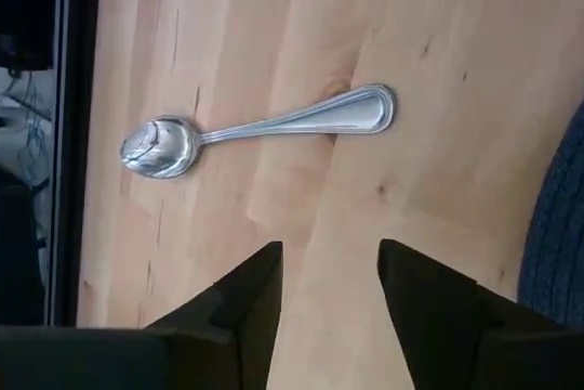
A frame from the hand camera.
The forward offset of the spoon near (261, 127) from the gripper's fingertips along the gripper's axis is 93 mm.
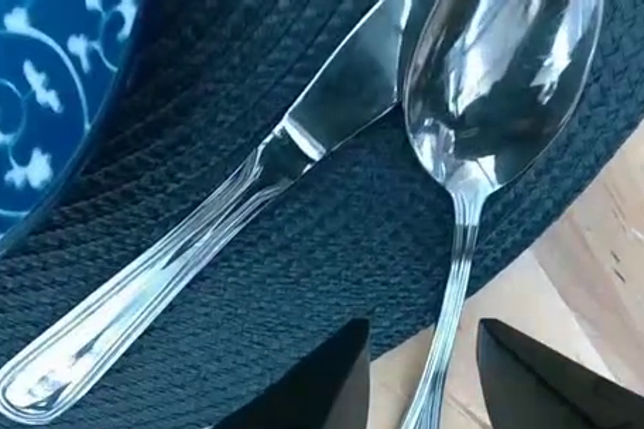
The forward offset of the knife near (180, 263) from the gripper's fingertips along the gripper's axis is 7 mm.
